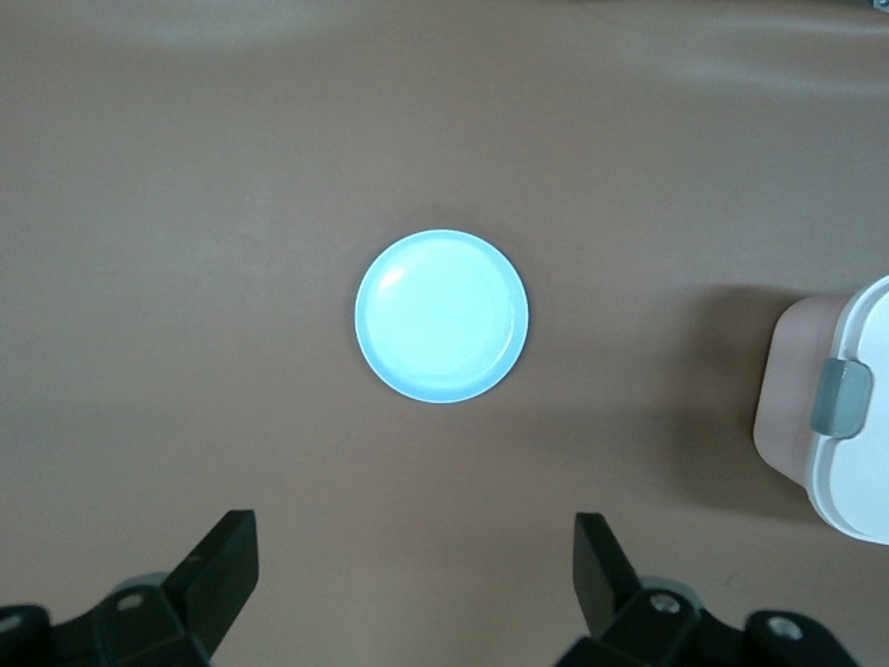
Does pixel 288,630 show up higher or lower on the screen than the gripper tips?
Pixel 288,630 is lower in the picture.

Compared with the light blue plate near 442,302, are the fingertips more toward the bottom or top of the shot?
The fingertips are closer to the bottom edge than the light blue plate near 442,302.

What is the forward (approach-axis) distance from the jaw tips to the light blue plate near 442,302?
About 433 mm, forward only.

